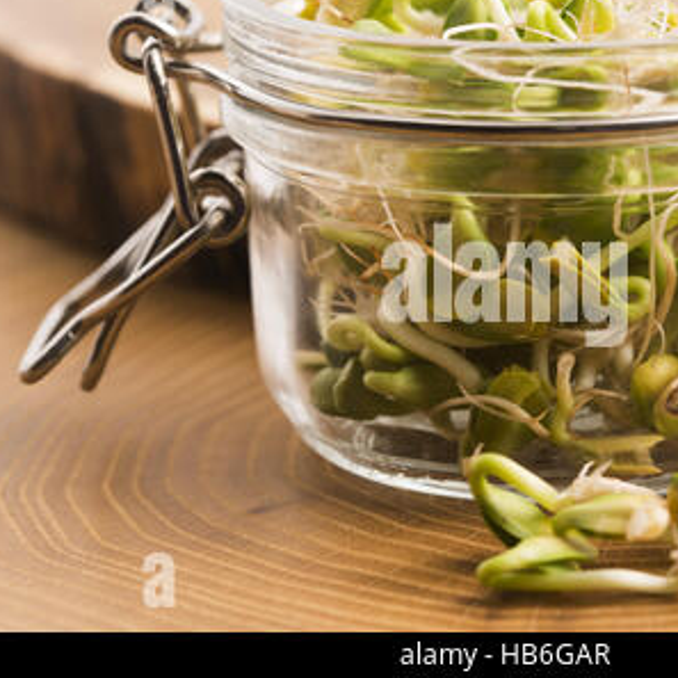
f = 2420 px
the depth at the metal wire clasp at (176,218)? Report lengths in mm. Reply in plain English.
Answer:
It's roughly 332 mm from the lens.
